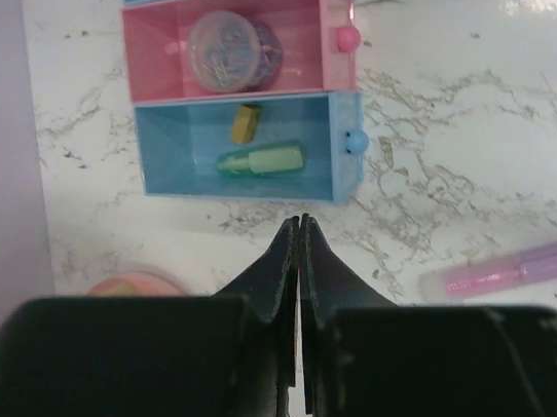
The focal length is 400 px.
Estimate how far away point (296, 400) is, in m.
0.396
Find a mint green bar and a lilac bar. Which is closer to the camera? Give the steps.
Mint green bar: at (262, 160), depth ≈ 34.6 cm
Lilac bar: at (519, 268), depth ≈ 30.4 cm
Comparison: 30.4 < 34.6
Closer to the camera: lilac bar
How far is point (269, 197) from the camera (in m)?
0.293
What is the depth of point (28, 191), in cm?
45.9
